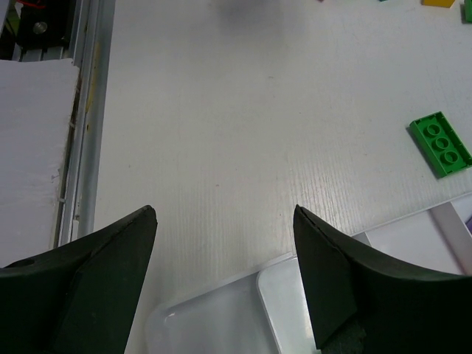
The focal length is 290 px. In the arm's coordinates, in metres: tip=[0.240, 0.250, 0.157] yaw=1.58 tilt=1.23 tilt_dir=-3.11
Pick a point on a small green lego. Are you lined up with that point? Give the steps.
Small green lego: pixel (443, 147)
Spot straight below the gripper: (238, 247)
Gap right in the image ≈ 0.205 m
Gap up in the image ≈ 0.094 m
Image right, in the arm's axes = (cos(yaw), sin(yaw)) = (cos(1.58), sin(1.58)) = (-0.009, 1.000)
Image up, in the arm's axes = (-sin(yaw), cos(yaw)) = (-1.000, -0.009)
Move = gap right * image right + gap up * image up = 0.205 * (-0.009, 1.000) + 0.094 * (-1.000, -0.009) = (-0.096, 0.204) m
Goal = tip + move = (0.240, 0.250) + (-0.096, 0.204) = (0.144, 0.454) m
Length of the move = sqrt((-0.096)^2 + 0.204^2) = 0.225 m
Lined up (within 0.02 m)? 0.225 >= 0.02, so no
